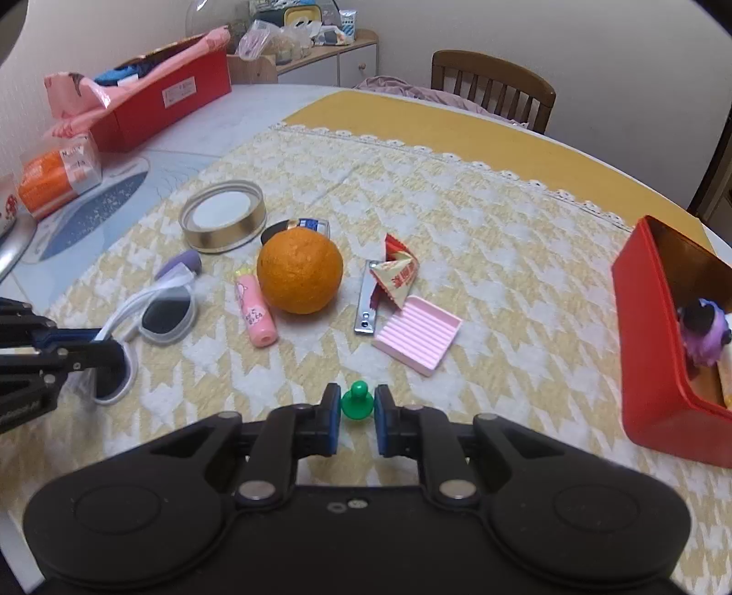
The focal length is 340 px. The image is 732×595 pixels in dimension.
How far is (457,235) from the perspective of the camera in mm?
273

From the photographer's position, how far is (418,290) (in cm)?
23.6

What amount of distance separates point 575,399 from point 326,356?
0.163 meters

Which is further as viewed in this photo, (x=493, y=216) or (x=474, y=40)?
(x=474, y=40)

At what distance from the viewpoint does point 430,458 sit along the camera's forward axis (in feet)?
0.226

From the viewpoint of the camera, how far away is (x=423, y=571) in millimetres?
38

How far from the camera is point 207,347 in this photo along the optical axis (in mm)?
207

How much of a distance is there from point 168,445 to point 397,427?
65 mm

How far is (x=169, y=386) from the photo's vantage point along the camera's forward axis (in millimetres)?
189

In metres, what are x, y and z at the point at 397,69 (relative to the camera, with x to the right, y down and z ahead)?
(0.136, -0.869, 0.985)

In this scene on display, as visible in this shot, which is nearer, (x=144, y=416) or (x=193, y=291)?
(x=144, y=416)

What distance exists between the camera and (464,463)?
66 mm

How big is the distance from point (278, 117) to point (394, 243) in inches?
14.22

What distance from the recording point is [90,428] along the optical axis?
0.540 feet

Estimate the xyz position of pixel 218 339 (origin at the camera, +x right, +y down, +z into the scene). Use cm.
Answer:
(-9.3, 1.8, 21.1)

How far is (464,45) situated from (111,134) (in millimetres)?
1044

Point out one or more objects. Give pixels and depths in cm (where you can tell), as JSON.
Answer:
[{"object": "red bin", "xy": [649, 347], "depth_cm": 16.2}, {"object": "purple toy", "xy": [702, 337]}, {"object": "green pin", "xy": [356, 401], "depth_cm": 14.5}, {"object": "nail clipper", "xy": [367, 298], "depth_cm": 22.7}, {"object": "red wrapper", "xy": [396, 274], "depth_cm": 21.7}, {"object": "orange", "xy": [300, 272], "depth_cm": 18.7}]

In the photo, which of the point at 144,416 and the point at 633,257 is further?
the point at 633,257
